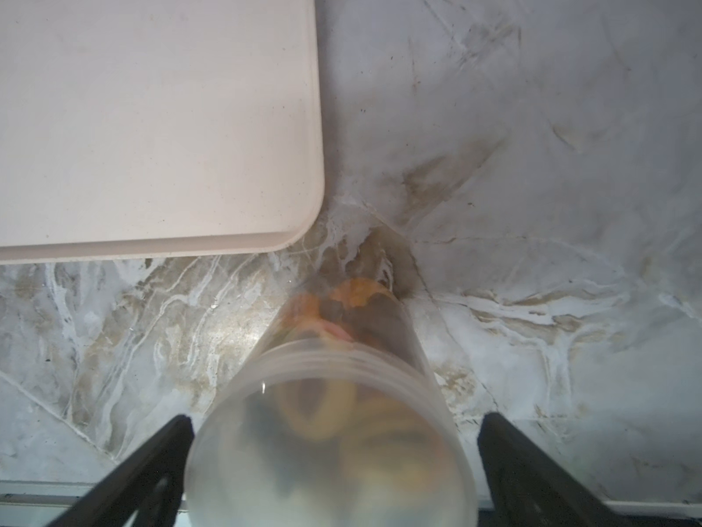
how far left right up down to get on the beige tray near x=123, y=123
I need it in cm.
left: 12.4cm; up: 7.8cm
How much further along its pointing direction must the tool tip go to reach the level of the beige tray, in cm?
about 12.0cm
